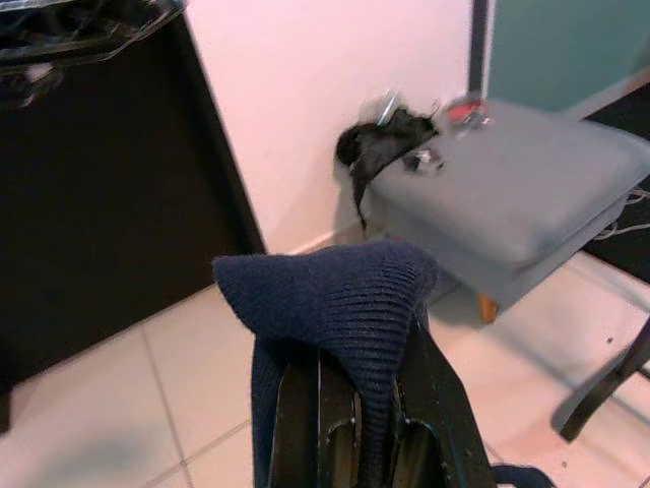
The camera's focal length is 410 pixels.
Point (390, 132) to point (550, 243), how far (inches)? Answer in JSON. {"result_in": 17.3}
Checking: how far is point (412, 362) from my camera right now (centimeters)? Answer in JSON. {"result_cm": 7.3}
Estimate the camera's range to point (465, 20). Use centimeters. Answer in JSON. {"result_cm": 109.9}
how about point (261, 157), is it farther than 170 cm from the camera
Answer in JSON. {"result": false}
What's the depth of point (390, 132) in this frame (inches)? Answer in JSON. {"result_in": 39.5}
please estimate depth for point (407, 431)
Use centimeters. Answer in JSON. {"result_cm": 6.5}
